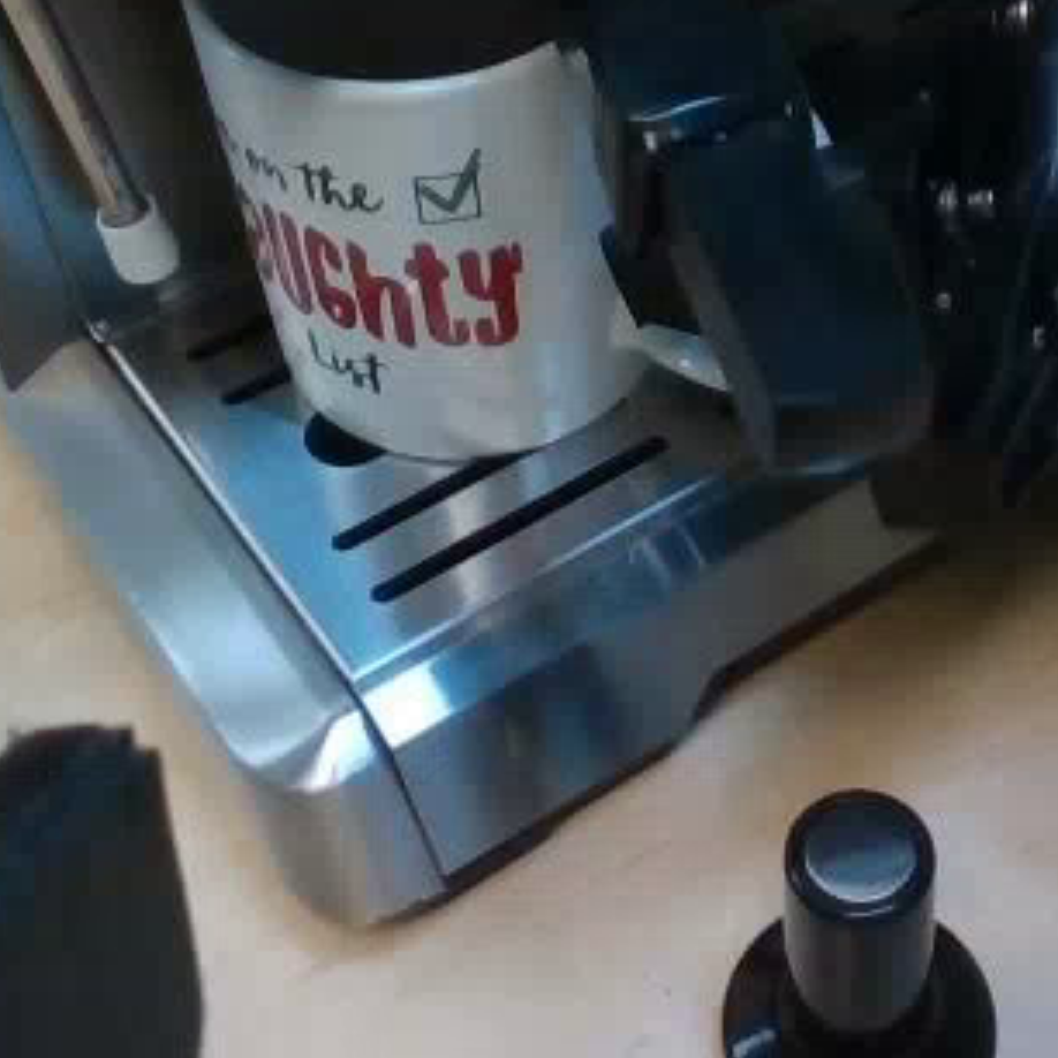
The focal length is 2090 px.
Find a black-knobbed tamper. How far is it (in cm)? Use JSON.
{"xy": [859, 980], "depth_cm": 34.3}
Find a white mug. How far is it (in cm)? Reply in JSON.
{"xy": [364, 188], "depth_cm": 35.5}
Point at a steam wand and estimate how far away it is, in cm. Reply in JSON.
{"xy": [88, 136], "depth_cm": 38.8}
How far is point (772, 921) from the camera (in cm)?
40.2
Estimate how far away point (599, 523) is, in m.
0.397
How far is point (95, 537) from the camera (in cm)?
40.7
